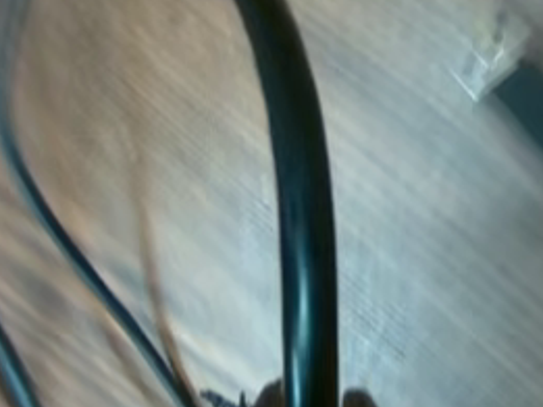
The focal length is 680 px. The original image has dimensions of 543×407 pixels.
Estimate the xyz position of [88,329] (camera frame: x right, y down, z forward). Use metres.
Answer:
(-0.057, 0.040, 0.222)

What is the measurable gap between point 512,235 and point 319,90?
0.057m

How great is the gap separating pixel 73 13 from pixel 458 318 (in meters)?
0.131

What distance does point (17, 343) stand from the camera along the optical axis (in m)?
0.240

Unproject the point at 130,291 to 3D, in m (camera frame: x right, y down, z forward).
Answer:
(-0.042, 0.026, 0.209)

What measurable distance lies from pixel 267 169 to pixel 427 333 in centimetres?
5.8

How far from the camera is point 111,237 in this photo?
0.207 m

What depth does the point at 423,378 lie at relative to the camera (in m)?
0.171

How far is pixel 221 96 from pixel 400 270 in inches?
2.51

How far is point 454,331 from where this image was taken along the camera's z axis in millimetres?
163

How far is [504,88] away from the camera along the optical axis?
0.141 metres

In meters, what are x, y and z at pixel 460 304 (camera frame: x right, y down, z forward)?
(0.046, 0.024, 0.161)

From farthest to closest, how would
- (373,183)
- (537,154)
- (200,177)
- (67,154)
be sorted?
(67,154) → (200,177) → (373,183) → (537,154)

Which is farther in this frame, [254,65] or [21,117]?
[21,117]

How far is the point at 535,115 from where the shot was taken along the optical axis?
14.0 cm

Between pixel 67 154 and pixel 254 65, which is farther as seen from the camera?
pixel 67 154

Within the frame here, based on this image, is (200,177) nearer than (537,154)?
No

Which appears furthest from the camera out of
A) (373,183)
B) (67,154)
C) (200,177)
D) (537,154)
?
(67,154)

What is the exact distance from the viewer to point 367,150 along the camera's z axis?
0.161m

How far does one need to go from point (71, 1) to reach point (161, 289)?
85 millimetres

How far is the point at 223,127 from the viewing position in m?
0.178

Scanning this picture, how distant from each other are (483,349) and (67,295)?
13.1cm

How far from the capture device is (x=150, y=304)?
207 mm
